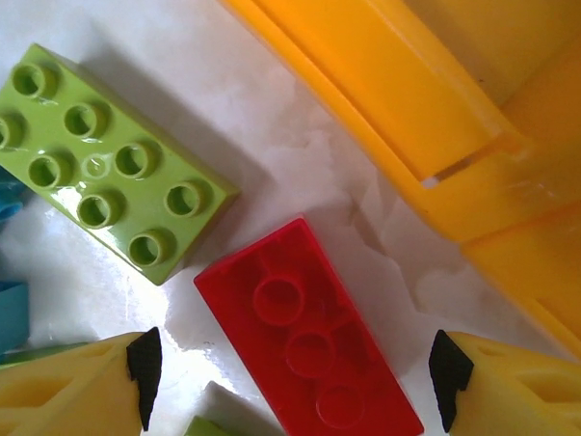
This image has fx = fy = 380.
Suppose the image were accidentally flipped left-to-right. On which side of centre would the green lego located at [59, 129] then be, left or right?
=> right
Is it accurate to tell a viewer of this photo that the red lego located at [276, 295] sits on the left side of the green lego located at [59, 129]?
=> no
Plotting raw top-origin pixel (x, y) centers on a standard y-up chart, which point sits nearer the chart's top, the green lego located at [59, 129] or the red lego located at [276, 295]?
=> the red lego
